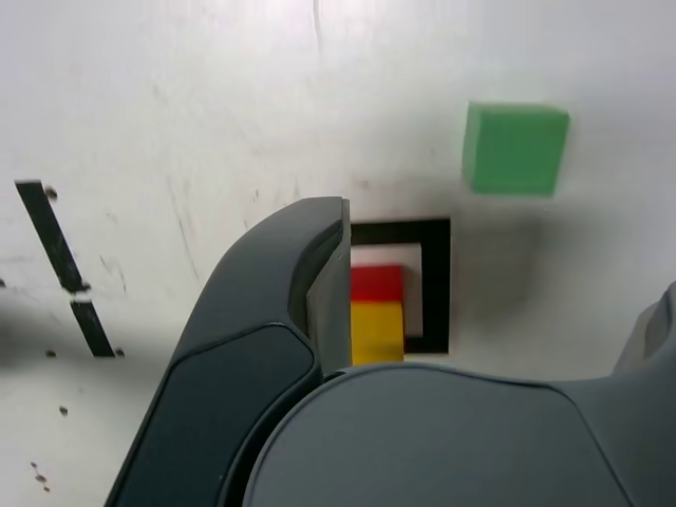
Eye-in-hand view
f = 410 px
<question>please estimate depth for pixel (128, 181)
(1) 27 cm (2) 48 cm (3) 83 cm</question>
<answer>(1)</answer>
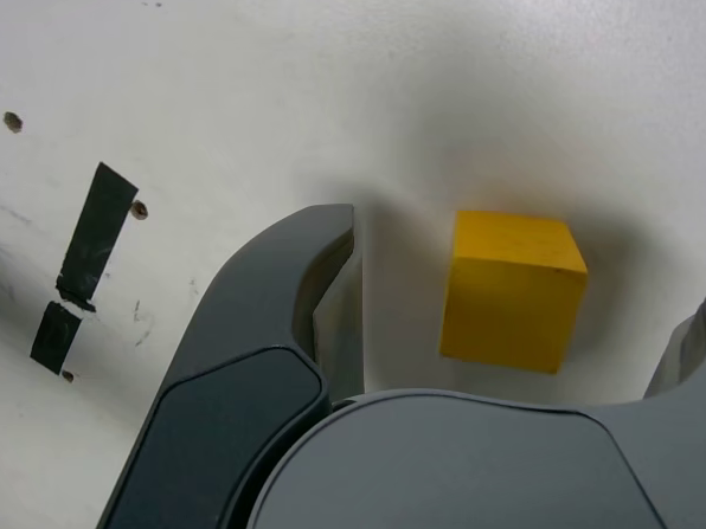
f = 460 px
<question>please estimate depth for the yellow cube at (512, 290)
(1) 29 cm (2) 14 cm</question>
<answer>(2)</answer>
